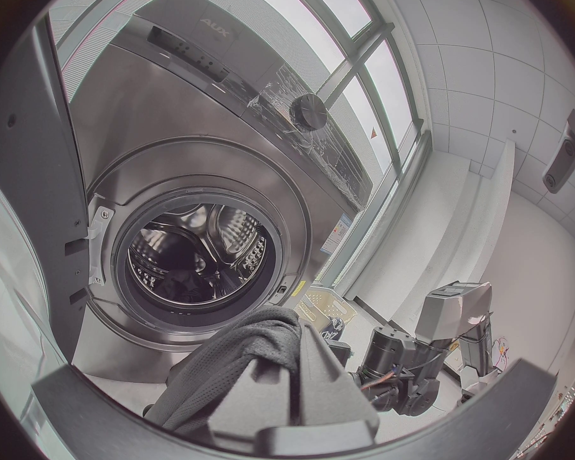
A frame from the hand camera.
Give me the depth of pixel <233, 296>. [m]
Somewhere near 0.41m.

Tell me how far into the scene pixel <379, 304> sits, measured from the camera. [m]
Its depth is about 1.92m.

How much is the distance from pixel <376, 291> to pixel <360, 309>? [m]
I'd say 0.36m.

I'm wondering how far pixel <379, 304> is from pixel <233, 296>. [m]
About 2.21m apart.

